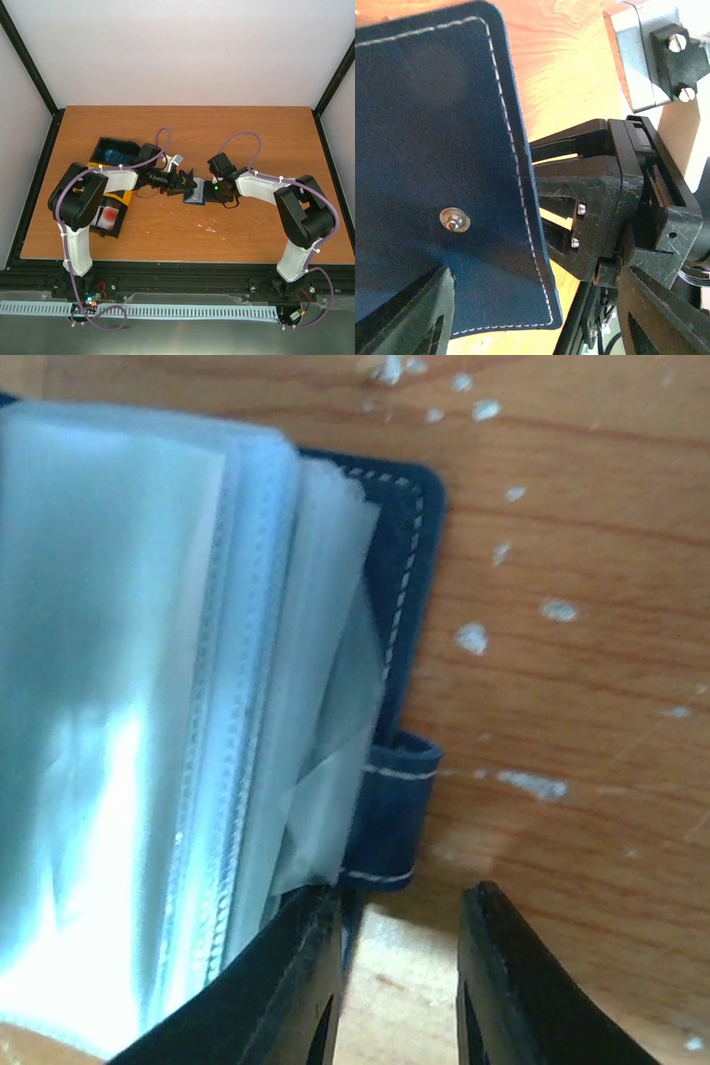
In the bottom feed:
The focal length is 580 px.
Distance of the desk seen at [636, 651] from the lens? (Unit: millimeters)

84 millimeters

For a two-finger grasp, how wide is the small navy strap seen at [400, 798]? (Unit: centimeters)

1.1 centimeters

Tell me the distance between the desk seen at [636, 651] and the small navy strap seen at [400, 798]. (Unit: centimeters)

4.2 centimeters

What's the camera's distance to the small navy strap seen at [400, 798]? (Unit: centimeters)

9.3 centimeters

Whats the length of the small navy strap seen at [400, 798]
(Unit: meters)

0.027 meters

